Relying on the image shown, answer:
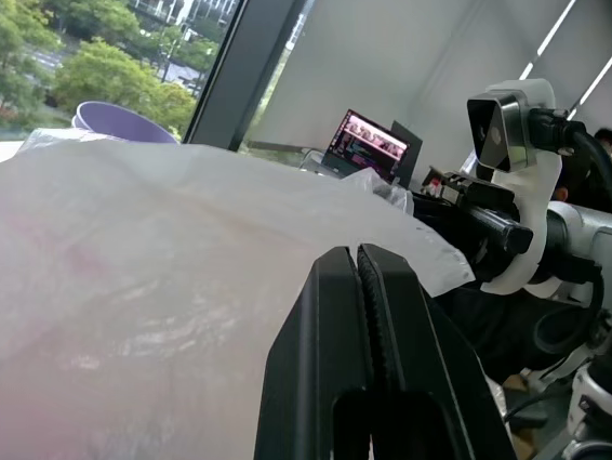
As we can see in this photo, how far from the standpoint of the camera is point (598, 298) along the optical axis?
0.814 feet

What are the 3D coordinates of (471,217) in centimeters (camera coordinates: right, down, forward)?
(9.1, -0.7, 23.2)

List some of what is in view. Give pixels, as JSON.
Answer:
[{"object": "purple mug", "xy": [124, 126]}]

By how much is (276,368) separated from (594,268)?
0.799ft

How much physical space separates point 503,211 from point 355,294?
0.18 meters

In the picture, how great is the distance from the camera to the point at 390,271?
0.08m

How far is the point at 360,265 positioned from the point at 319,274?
0.037ft

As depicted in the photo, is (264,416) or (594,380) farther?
(594,380)

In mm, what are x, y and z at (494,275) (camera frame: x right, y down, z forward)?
(107, 26, 240)

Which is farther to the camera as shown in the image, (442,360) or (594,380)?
(594,380)

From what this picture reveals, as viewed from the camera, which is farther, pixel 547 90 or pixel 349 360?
pixel 547 90

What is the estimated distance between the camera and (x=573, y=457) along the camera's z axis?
29.7 centimetres

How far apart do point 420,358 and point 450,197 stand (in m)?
0.20

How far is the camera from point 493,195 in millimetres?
227

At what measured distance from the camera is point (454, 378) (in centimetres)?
6.1

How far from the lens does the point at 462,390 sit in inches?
2.35

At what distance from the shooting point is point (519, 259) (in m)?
0.23

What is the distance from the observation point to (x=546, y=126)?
19.8 cm
